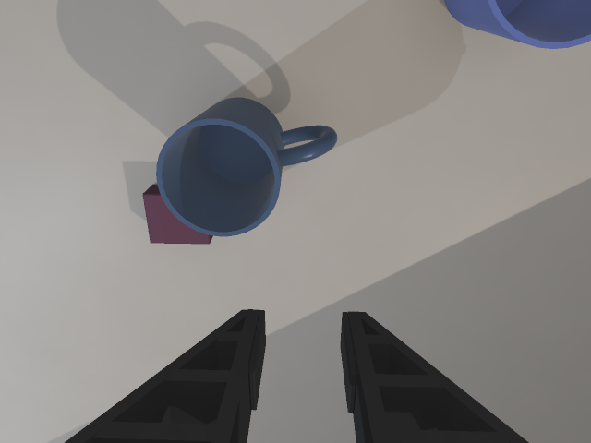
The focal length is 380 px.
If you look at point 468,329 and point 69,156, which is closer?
point 69,156

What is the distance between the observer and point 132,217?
0.319 meters

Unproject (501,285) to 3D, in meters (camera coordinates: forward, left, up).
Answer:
(0.348, -0.190, -0.059)

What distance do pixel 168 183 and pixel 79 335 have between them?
0.810 feet

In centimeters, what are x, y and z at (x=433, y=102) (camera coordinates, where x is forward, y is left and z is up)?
(28.1, -10.2, 8.8)

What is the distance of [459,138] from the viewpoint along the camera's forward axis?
292 millimetres

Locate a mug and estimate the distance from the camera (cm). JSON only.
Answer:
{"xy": [232, 165], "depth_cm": 29.6}

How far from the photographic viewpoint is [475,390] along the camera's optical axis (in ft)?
1.323

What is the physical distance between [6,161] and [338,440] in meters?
0.431

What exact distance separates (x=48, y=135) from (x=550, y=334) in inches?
18.96

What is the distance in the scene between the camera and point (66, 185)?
30.7 centimetres

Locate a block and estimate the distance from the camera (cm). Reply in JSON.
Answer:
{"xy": [167, 223], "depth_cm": 29.4}

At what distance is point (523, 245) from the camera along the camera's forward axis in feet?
1.083

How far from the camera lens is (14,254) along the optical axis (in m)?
0.334

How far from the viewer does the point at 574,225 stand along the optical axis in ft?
1.057

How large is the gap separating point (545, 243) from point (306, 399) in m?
0.280

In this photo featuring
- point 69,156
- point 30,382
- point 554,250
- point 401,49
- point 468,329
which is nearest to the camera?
point 401,49

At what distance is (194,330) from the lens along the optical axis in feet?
1.213

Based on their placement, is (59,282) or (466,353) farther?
(466,353)
